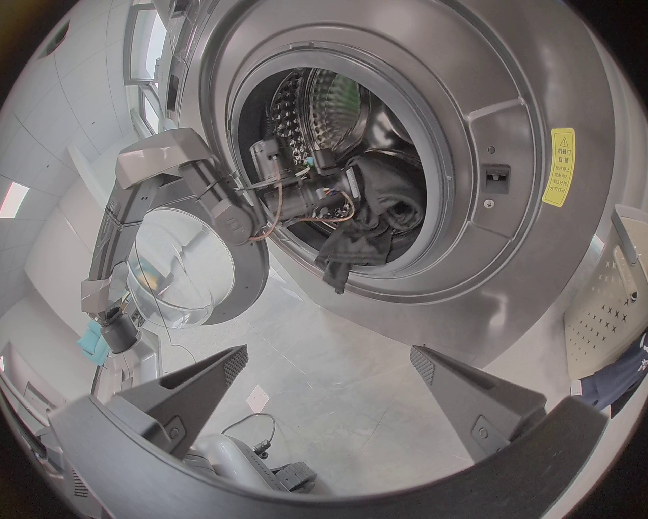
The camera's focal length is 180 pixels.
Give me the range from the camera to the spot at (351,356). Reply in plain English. Along the camera's viewing axis, the spot at (351,356) is 49.4 centimeters out.
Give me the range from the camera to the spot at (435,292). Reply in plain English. Along the camera's viewing axis, the spot at (435,292) is 21.6 centimeters out.
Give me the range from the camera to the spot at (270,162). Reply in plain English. Along the camera's viewing axis, the spot at (270,162) is 20.0 centimeters out.
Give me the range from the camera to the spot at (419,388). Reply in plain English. Along the camera's viewing axis, the spot at (419,388) is 35.0 centimeters out.
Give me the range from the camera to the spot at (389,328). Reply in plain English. Along the camera's viewing axis, the spot at (389,328) is 41.1 centimeters out.
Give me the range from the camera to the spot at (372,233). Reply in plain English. Along the camera's viewing axis, the spot at (372,233) is 26.3 centimeters out.
